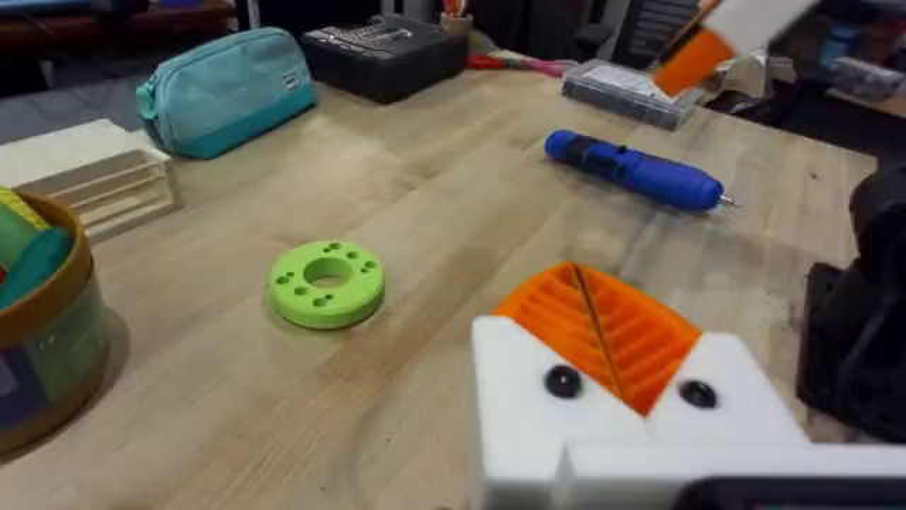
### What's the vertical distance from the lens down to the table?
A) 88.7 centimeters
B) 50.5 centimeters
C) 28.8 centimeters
C

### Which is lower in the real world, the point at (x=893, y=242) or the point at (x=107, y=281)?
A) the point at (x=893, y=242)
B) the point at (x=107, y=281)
B

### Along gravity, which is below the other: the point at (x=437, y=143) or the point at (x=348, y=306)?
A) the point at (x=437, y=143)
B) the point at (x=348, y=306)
A

